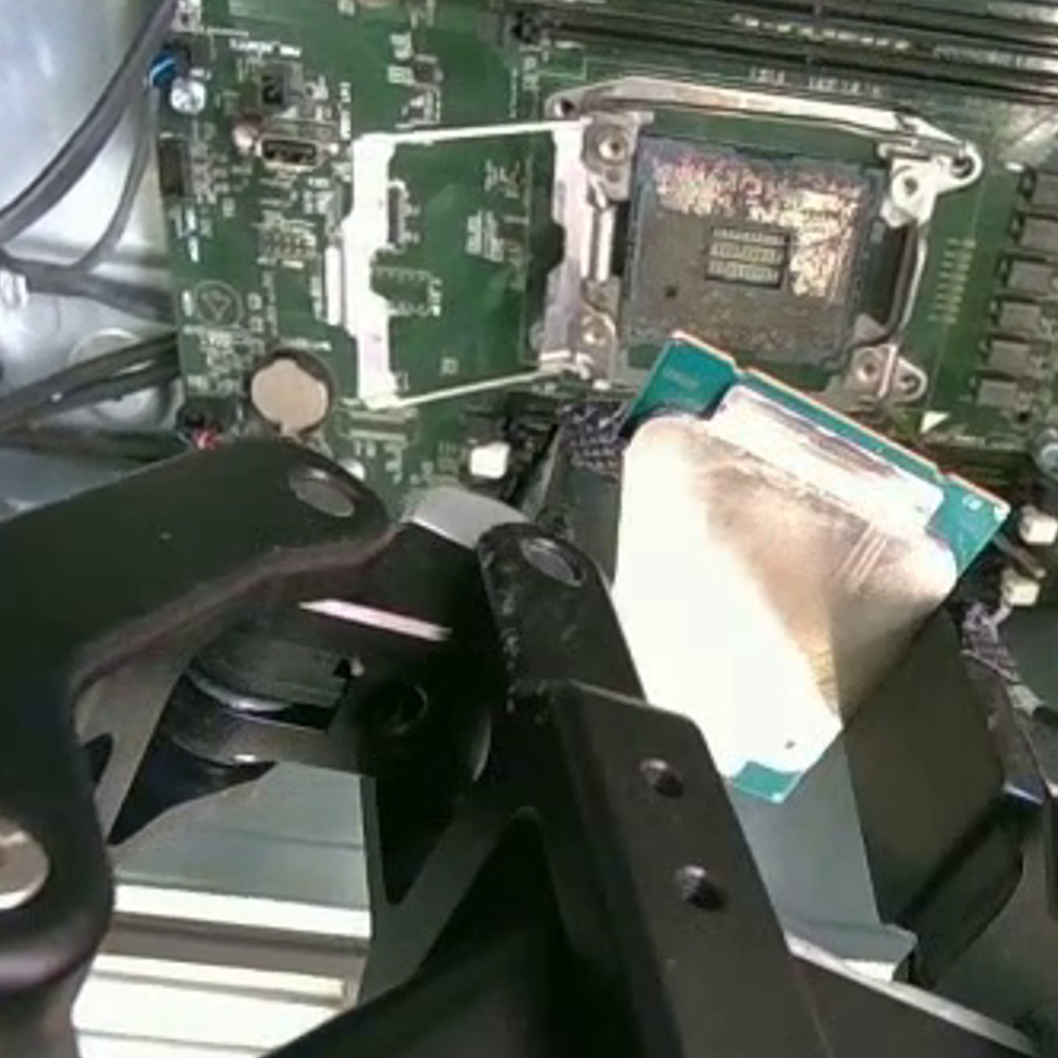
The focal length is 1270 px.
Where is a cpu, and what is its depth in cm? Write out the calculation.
Pixel: (779, 572)
Edge pixels: (620, 508), (889, 654)
Apparent span = sqrt((889 - 620)^2 + (654 - 508)^2) = 306 px
Physical span ≈ 3.7 cm
Depth = focal length * physical span / apparent span = 1270 * 3.7 / 306 = 15.4 cm
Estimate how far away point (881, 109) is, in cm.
28.9
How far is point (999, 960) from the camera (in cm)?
10.7
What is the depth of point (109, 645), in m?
0.078
